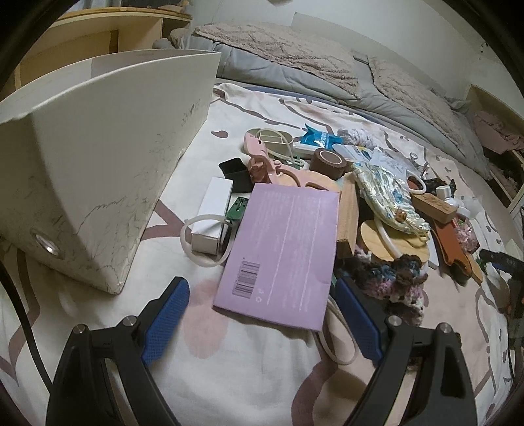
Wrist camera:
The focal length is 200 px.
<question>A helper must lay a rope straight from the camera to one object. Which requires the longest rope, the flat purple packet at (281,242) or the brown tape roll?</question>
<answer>the brown tape roll</answer>
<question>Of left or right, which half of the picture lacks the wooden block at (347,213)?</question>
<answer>left</answer>
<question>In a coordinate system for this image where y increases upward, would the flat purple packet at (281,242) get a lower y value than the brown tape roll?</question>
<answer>yes</answer>
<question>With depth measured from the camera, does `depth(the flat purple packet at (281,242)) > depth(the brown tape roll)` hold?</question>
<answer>no</answer>
